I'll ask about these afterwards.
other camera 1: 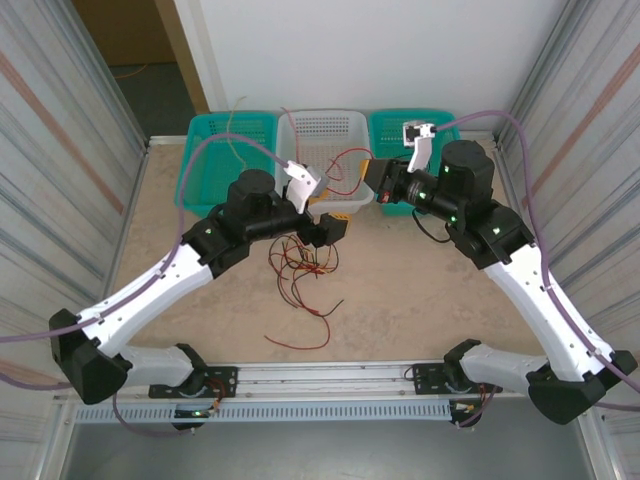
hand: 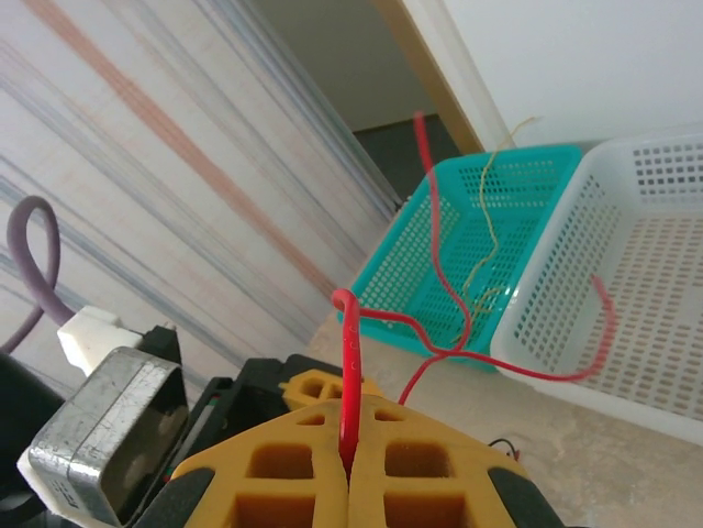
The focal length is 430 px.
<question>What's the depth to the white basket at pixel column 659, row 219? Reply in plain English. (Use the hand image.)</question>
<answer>That's 54.8 cm.</answer>
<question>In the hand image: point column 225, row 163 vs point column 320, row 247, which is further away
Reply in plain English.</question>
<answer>Point column 320, row 247 is the farther one.</answer>
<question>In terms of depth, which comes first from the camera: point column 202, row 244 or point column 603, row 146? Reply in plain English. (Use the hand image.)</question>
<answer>That's point column 603, row 146.</answer>
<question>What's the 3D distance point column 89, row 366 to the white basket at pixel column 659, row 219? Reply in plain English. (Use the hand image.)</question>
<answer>Roughly 63.6 cm in a straight line.</answer>
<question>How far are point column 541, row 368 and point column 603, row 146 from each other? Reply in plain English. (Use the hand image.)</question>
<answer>About 29.8 cm apart.</answer>
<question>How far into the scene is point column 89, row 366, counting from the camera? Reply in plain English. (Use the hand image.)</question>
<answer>I'd say 15.1 cm.</answer>
